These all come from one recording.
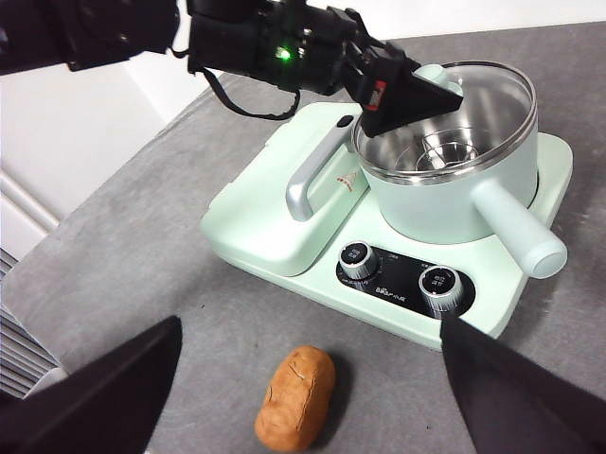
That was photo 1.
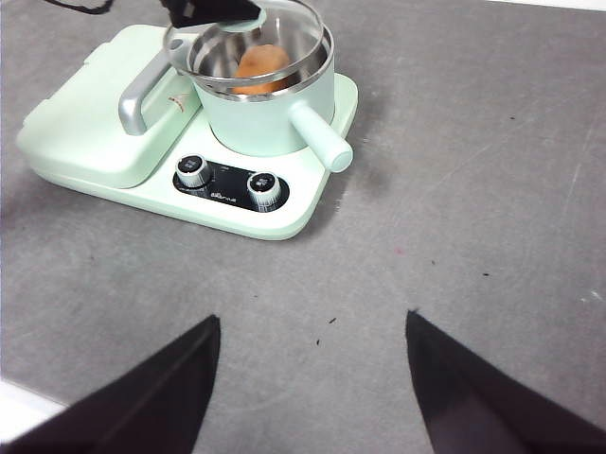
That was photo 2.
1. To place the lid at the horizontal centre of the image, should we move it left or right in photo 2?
right
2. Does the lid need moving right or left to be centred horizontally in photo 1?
left
